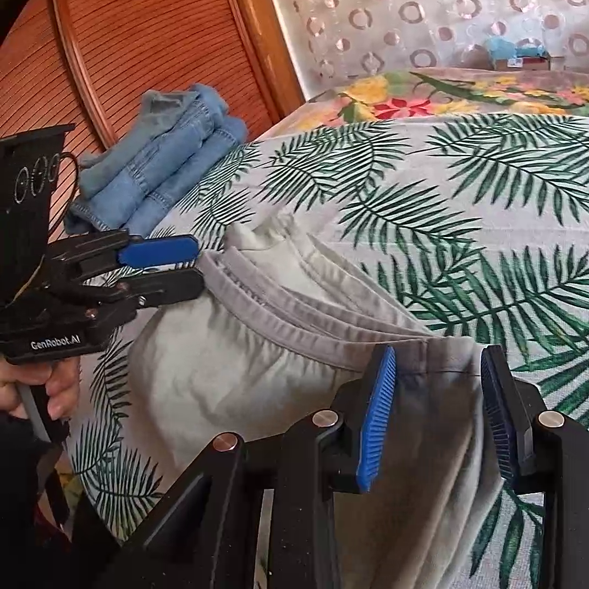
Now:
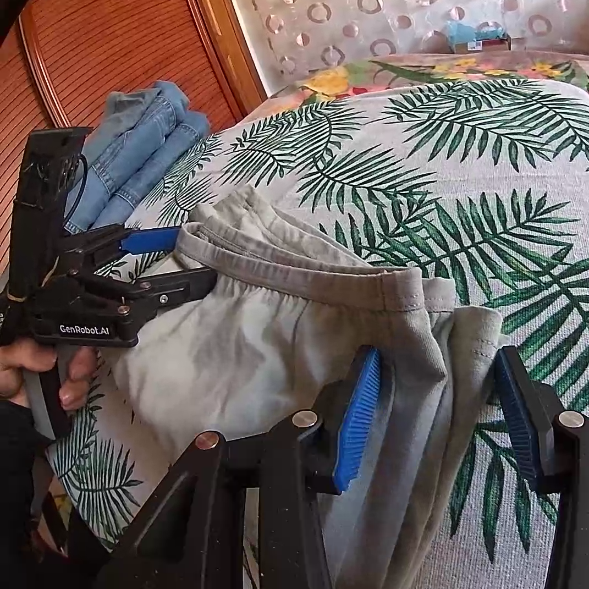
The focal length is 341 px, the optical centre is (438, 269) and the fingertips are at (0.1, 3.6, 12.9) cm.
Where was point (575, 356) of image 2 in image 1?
out of view
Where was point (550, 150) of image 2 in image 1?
out of view
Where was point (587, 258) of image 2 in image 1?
out of view
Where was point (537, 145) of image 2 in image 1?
[581, 195]
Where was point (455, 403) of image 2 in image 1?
[483, 465]
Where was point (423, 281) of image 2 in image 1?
[464, 343]
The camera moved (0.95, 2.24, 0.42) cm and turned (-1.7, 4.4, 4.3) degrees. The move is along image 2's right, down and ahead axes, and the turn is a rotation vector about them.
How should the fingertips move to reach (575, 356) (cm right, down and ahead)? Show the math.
Same point in image 1: out of view, so can't triangulate
Estimated depth ≈ 12.6 cm
Right of the camera ≈ 5.5 cm
Down from the camera ≈ 3.5 cm
Offset = (right, down, depth) - fingertips = (5.5, 3.5, 12.6) - (0.1, 3.6, 12.9) = (5.4, -0.1, -0.3) cm
Is that point where the fingertips would close? no
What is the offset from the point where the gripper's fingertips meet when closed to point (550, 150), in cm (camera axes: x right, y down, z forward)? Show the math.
Same point in image 1: out of view, so can't triangulate
Estimated depth ≈ 21.7 cm
Right of the camera ≈ 7.8 cm
Down from the camera ≈ -8.3 cm
Offset = (right, down, depth) - fingertips = (7.8, -8.3, 21.7) - (0.1, 3.6, 12.9) = (7.7, -11.9, 8.8) cm
Is that point where the fingertips would close? no
